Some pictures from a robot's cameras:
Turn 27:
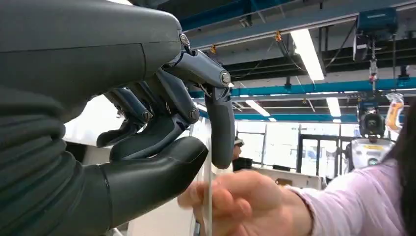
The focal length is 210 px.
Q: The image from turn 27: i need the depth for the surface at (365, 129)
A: approximately 1.72 m
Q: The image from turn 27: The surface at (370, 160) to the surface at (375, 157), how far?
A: approximately 0.04 m
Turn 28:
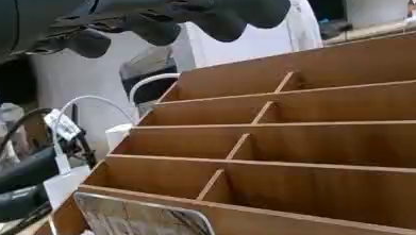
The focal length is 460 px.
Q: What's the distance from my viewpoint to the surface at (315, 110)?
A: approximately 0.24 m
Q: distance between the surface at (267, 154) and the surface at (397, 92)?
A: approximately 0.06 m
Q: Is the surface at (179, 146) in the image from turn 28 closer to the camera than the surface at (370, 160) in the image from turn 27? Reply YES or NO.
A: YES
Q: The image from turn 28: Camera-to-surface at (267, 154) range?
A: approximately 0.23 m
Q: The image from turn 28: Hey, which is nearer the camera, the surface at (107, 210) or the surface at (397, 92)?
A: the surface at (107, 210)
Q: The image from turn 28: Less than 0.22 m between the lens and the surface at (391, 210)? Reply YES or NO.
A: YES
